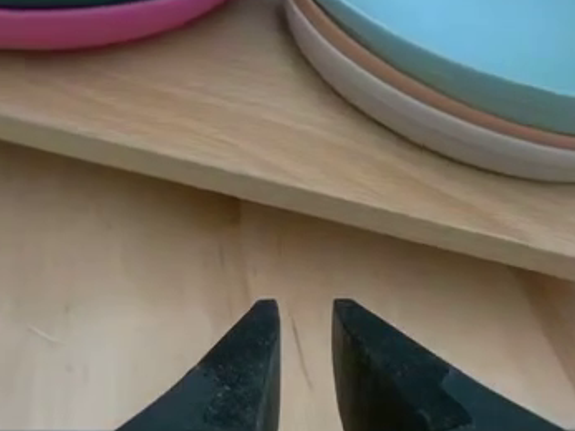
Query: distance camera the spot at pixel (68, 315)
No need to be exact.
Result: 0.18 meters
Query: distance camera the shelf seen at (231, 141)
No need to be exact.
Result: 0.17 meters
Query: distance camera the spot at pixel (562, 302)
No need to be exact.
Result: 0.22 meters
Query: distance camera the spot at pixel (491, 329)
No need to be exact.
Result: 0.21 meters
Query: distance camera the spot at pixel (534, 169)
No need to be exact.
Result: 0.18 meters
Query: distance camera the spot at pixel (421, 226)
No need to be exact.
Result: 0.17 meters
